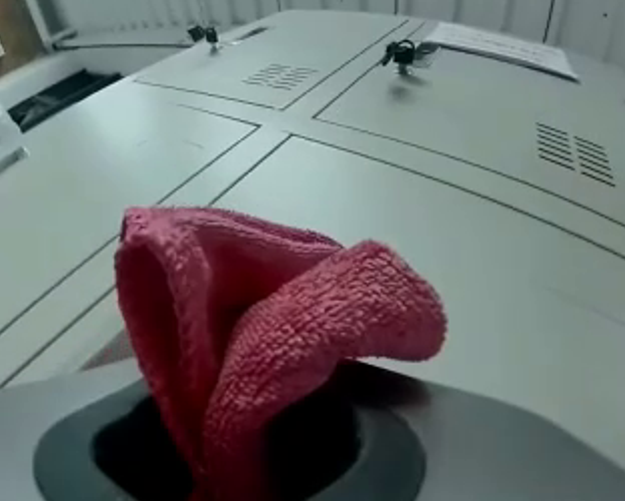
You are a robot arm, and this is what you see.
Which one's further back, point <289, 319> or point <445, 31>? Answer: Point <445, 31>
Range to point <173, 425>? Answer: 69 mm
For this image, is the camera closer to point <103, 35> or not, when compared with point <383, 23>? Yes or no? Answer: No
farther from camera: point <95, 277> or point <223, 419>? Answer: Point <95, 277>
